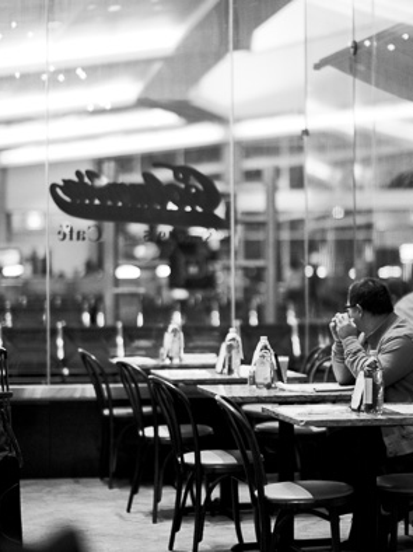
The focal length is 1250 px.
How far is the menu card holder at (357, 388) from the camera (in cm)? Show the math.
Opposite edges: (361, 370), (355, 411)
Actual size ≈ 18.5 cm
Apparent size = sqrt((361 - 355)^2 + (411 - 370)^2) = 41 px
Depth = focal length * actual size / apparent size = 1250 * 18.5 / 41 = 564.0 cm
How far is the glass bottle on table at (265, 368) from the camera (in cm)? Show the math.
Opposite edges: (264, 348), (265, 388)
Actual size ≈ 22.4 cm
Apparent size = sqrt((265 - 264)^2 + (388 - 348)^2) = 40 px
Depth = focal length * actual size / apparent size = 1250 * 22.4 / 40 = 700.0 cm
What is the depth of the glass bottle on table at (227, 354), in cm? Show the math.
Opposite edges: (235, 327), (226, 374)
Actual size ≈ 32.2 cm
Apparent size = sqrt((235 - 226)^2 + (374 - 327)^2) = 48 px
Depth = focal length * actual size / apparent size = 1250 * 32.2 / 48 = 838.5 cm
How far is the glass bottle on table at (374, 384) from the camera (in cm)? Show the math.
Opposite edges: (373, 356), (373, 412)
Actual size ≈ 25.2 cm
Apparent size = 412 - 356 = 56 px
Depth = focal length * actual size / apparent size = 1250 * 25.2 / 56 = 562.5 cm
